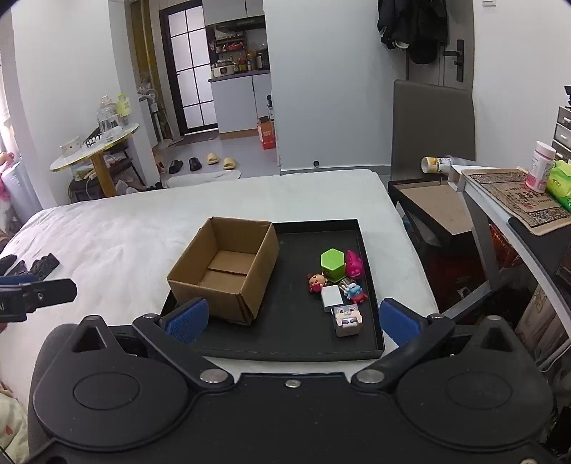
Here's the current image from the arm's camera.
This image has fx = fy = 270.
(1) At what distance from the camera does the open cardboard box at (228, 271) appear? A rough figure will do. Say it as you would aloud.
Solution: twenty-two inches
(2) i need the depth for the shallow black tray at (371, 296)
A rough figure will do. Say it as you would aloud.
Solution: nineteen inches
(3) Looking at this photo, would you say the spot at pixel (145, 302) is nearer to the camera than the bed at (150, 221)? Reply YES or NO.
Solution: YES
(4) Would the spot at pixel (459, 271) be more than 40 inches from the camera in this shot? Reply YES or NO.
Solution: NO
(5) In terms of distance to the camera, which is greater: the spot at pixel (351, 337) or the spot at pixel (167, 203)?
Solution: the spot at pixel (167, 203)
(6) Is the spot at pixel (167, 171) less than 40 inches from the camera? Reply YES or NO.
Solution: NO
